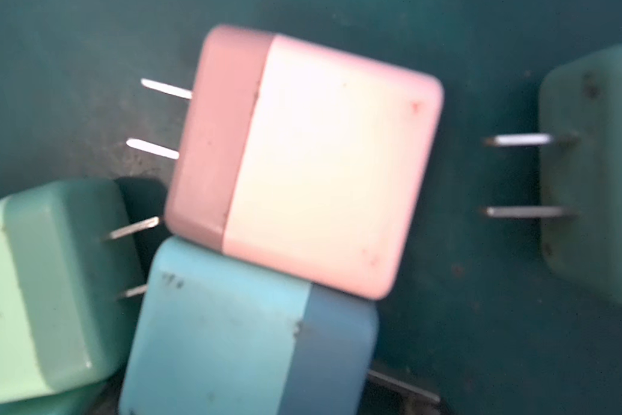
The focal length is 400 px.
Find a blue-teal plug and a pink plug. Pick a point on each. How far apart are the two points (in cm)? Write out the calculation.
Blue-teal plug: pixel (237, 370), depth ≈ 7.5 cm
Pink plug: pixel (312, 165), depth ≈ 7.5 cm
Gap in the image plane ≈ 3.8 cm
Depth gap = 7.5 - 7.5 = 0.0 cm
Total distance = sqrt(gap in the image plane^2 + depth gap^2) = sqrt(3.8^2 + 0.0^2) = 3.8 cm
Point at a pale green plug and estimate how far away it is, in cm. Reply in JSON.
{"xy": [2, 295], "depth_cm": 8.9}
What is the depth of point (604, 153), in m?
0.070
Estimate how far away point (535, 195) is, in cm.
9.2
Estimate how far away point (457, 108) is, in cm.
9.4
